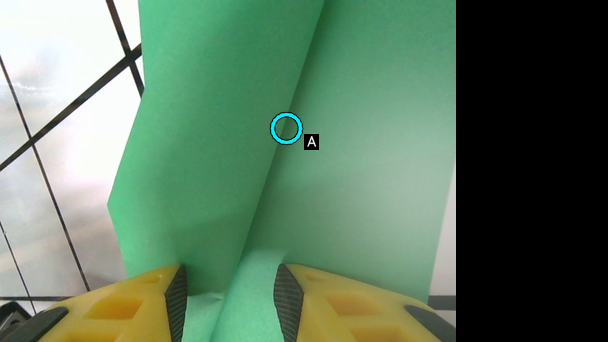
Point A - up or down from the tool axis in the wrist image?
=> up
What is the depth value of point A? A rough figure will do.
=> 0.08 m
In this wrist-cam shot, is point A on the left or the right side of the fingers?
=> right
